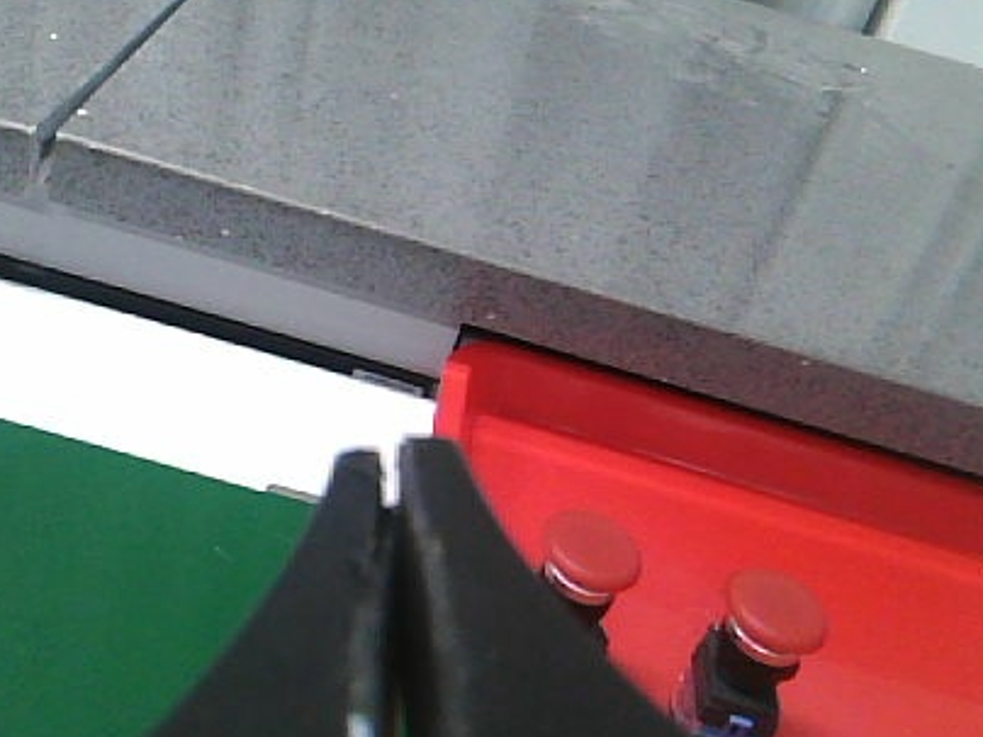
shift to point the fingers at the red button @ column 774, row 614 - right by 13.3 cm / down by 21.4 cm
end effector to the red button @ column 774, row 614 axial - 25.4 cm
